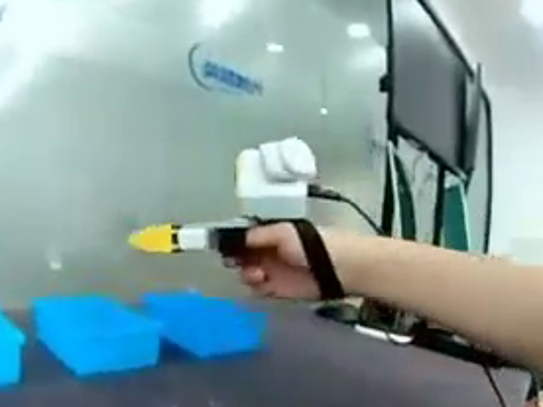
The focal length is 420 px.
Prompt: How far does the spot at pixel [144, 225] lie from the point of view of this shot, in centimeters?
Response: Approximately 80.1 cm.

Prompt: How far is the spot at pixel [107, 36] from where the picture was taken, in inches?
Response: It's about 28.4 in away.

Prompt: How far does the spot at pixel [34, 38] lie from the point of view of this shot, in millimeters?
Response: About 607 mm.

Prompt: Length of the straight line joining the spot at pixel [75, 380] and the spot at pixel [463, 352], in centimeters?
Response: Straight line: 64.2 cm.

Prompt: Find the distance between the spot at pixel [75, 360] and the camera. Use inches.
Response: Maybe 14.8 in.

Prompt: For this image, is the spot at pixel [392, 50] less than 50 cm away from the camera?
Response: No.

